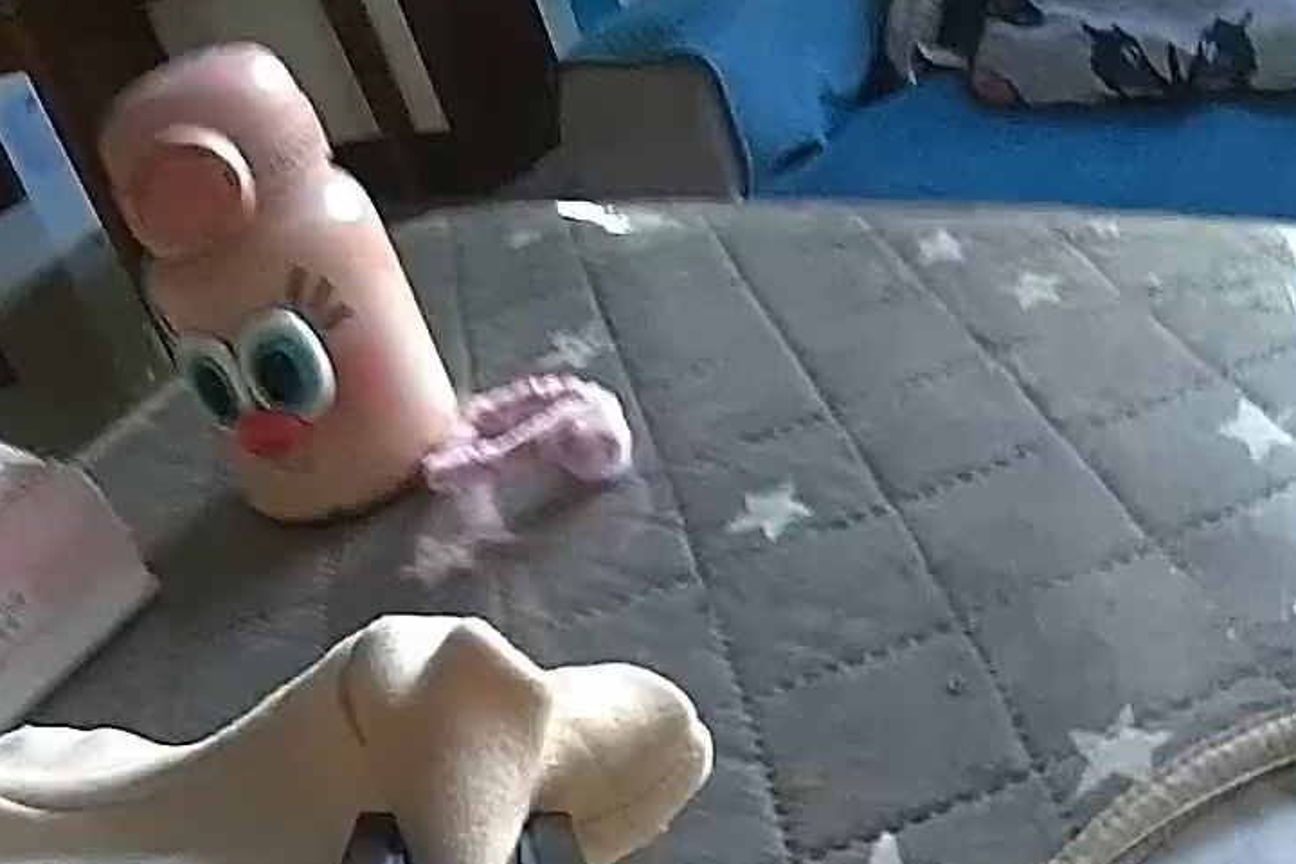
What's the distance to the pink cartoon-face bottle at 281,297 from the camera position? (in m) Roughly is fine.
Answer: ~0.41 metres
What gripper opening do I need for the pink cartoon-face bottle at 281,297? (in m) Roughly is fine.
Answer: ~0.08 metres
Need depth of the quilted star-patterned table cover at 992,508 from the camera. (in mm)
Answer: ~333 millimetres
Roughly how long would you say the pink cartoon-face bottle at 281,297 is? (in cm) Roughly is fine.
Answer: ~16 centimetres
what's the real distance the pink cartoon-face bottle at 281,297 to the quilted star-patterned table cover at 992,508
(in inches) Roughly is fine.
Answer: ~9 inches
